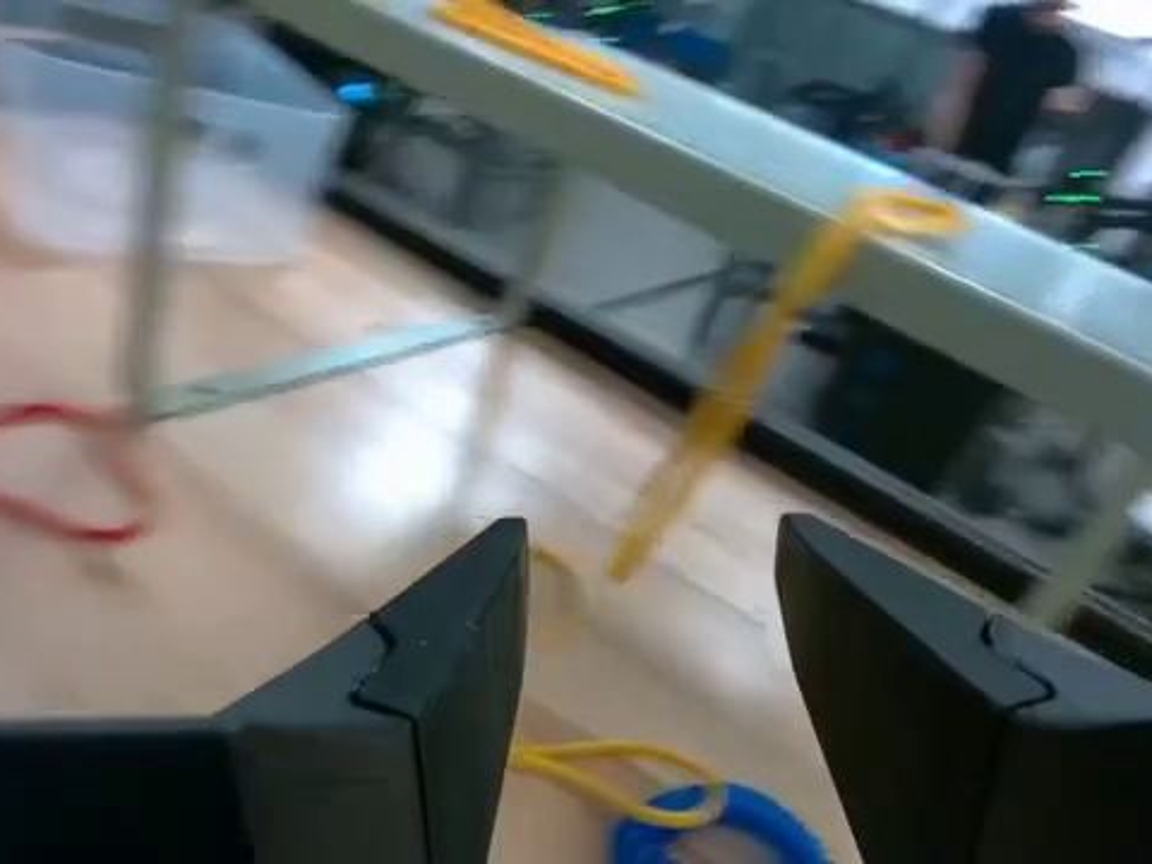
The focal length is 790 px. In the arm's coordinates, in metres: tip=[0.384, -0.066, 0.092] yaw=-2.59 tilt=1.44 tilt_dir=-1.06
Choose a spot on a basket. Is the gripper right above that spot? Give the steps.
Basket: at (267, 121)
Spot straight below the gripper: below the picture
Error right in the picture ~ -0.160 m
Error up in the picture ~ 0.289 m
Picture right, in the arm's axes = (cos(yaw), sin(yaw)) = (cos(-2.59), sin(-2.59)) = (-0.852, -0.524)
Picture up, in the arm's axes = (-sin(yaw), cos(yaw)) = (0.524, -0.852)
Move = error right * picture right + error up * picture up = -0.160 * (-0.852, -0.524) + 0.289 * (0.524, -0.852) = (0.288, -0.162) m
Target = tip + move = (0.384, -0.066) + (0.288, -0.162) = (0.672, -0.228) m
Length of the move = sqrt(0.288**2 + (-0.162)**2) = 0.330 m
Lined up (within 0.02 m)? 0.330 >= 0.02, so no
